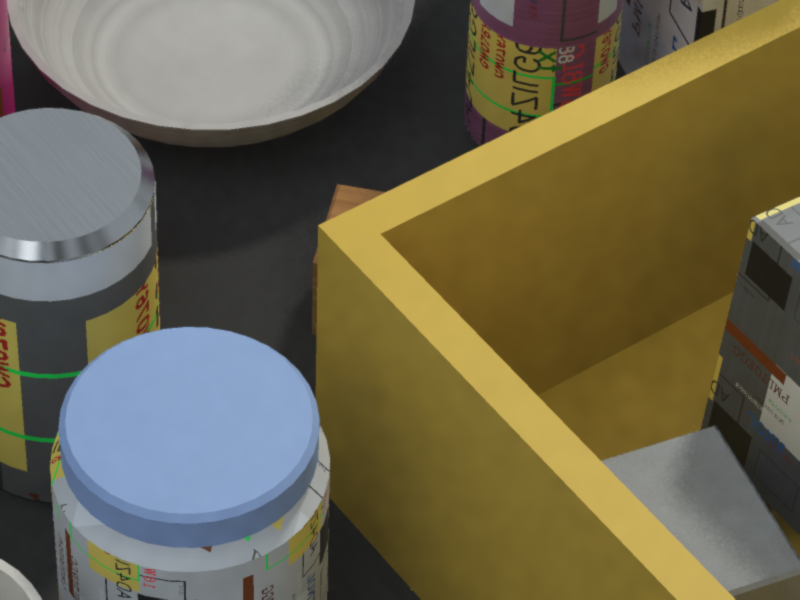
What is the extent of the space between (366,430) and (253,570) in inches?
3.63

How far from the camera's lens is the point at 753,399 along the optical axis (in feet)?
3.68

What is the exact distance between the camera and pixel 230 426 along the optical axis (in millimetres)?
1021

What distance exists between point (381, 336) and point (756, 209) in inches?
7.21

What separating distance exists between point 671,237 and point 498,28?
10.1 centimetres

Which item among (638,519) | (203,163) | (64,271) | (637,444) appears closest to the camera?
(638,519)

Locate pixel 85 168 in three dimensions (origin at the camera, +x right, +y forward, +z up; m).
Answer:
(-0.096, 1.071, 0.040)

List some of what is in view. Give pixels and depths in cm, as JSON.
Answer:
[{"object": "jar", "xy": [190, 474], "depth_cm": 100.9}]

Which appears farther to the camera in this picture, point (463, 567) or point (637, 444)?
point (637, 444)

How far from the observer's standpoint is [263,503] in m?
1.00

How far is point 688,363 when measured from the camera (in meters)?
1.18

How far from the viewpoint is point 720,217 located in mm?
1171

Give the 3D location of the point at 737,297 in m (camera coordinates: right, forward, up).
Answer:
(0.107, 1.108, 0.001)

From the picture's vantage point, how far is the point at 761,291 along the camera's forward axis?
1096 millimetres

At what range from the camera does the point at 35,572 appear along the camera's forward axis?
3.670 feet

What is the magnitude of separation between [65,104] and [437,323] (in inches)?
10.94

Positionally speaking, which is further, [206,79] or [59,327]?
[206,79]

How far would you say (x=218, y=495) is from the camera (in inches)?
39.51
